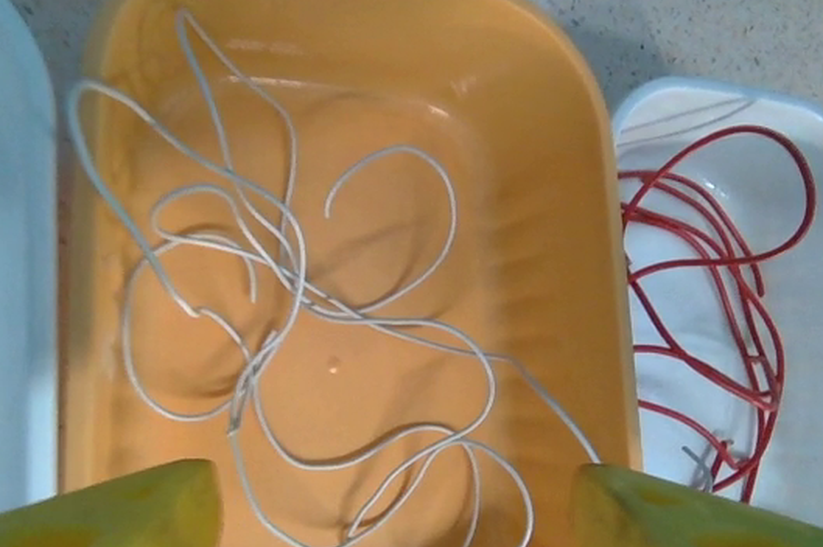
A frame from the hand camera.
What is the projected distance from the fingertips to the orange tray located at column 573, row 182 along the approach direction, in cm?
13.9

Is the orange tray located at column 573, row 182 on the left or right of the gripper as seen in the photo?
right

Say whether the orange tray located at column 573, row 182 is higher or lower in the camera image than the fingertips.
higher

